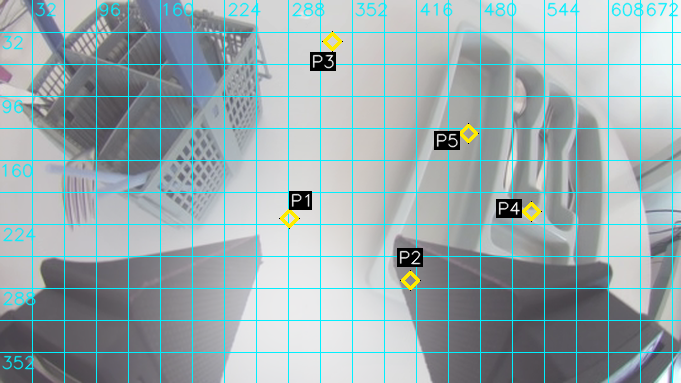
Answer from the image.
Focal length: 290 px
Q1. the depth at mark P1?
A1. 26.5cm

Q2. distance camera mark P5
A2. 32.5cm

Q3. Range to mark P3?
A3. 34.7cm

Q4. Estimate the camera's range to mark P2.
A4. 9.9cm

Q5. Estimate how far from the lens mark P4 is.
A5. 25.2cm

